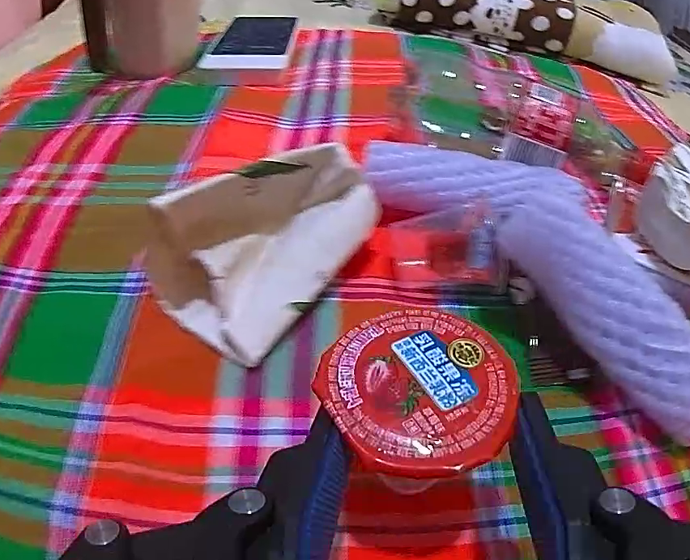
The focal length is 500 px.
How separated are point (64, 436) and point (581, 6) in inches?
34.40

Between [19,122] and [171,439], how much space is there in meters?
0.281

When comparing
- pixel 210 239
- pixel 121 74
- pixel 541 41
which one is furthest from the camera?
pixel 541 41

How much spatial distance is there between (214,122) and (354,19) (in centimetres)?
57.6

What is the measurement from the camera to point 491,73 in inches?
13.87

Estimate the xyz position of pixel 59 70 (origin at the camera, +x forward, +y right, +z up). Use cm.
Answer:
(36.5, -26.3, 18.0)

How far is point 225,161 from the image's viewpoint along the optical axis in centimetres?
26.3

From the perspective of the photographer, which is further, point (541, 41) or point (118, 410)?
point (541, 41)

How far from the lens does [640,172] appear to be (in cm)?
23.7

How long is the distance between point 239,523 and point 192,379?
0.102 metres

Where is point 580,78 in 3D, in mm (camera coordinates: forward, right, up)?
(394, 209, 187)

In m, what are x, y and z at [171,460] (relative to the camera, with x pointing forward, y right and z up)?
(0.148, -0.058, -0.057)

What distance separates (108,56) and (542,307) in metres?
0.329

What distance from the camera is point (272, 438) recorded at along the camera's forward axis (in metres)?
0.156

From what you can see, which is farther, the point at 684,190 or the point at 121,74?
the point at 121,74

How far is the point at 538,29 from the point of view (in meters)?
0.662

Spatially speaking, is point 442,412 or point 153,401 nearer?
point 442,412

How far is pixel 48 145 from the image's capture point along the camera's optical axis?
271 mm

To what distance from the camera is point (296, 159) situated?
19.2 centimetres

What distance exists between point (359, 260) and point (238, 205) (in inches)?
2.32

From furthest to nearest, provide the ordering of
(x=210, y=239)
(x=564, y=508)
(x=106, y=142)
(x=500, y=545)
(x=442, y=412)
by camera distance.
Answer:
(x=106, y=142) → (x=210, y=239) → (x=500, y=545) → (x=442, y=412) → (x=564, y=508)

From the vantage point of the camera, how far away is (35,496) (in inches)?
5.10

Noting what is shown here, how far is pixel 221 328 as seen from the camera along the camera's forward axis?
17.6 centimetres
